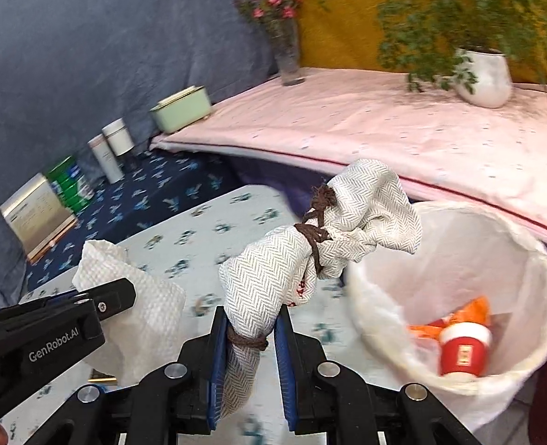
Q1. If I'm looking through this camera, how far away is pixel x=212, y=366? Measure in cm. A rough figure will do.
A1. It's 7 centimetres away.

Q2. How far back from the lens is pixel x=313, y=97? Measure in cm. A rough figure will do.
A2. About 81 centimetres.

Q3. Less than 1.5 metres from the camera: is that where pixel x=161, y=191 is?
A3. yes

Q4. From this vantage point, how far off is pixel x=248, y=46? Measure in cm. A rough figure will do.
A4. Its depth is about 108 centimetres.

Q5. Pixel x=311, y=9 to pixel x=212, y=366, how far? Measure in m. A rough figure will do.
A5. Estimated: 1.23 metres.

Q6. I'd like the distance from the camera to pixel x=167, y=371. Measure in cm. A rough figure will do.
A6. About 7 centimetres from the camera.

